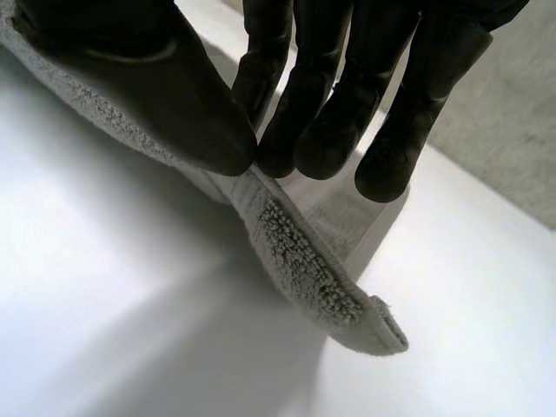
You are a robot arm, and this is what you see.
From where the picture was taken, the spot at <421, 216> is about 414 mm away.
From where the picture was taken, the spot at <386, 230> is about 350 mm away.
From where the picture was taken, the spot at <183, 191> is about 252 mm away.
